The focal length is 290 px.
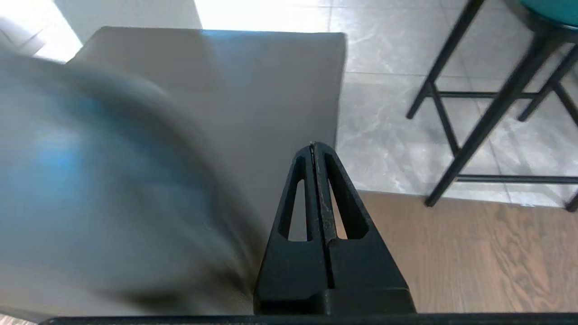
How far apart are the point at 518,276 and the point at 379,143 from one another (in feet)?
1.81

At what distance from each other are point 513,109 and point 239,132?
1.25m

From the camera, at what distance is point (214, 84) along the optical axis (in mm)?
354

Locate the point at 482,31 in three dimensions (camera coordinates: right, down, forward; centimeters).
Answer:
(95.9, -65.3, 144.1)

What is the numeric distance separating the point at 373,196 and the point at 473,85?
28.54 inches

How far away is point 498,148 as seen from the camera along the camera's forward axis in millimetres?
1017

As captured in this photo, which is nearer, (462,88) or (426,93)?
(426,93)

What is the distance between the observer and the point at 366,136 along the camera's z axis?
1.08 m

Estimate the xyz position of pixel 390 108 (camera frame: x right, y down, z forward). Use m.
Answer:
(0.401, -0.219, 1.167)

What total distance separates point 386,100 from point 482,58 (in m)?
0.56

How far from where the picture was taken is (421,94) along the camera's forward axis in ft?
3.31

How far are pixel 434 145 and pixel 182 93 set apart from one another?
94.7 centimetres

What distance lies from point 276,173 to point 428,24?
1616 millimetres

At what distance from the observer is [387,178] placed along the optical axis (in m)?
0.97

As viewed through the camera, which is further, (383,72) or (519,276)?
(383,72)

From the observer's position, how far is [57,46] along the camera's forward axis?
1.58 meters

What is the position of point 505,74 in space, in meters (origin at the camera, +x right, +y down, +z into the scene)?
(0.932, -0.380, 1.250)

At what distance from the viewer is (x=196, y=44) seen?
1.397 feet

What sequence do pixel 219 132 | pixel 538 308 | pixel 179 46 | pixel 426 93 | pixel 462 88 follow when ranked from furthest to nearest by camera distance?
pixel 462 88 → pixel 426 93 → pixel 538 308 → pixel 179 46 → pixel 219 132

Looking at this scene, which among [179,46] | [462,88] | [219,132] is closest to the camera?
[219,132]

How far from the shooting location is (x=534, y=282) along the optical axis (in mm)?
755

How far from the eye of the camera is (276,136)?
290 millimetres

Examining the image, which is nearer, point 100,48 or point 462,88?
point 100,48
